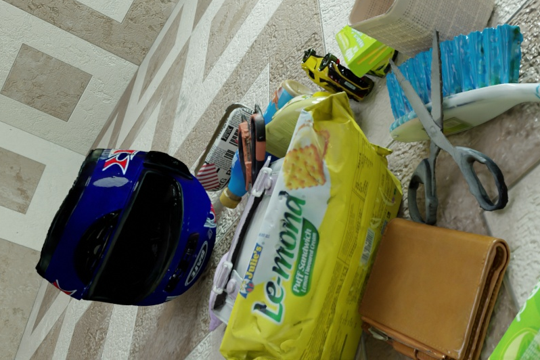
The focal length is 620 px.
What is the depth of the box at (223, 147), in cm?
107.1
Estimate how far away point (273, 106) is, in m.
0.887
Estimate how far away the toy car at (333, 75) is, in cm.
80.9
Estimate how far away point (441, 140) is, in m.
0.528
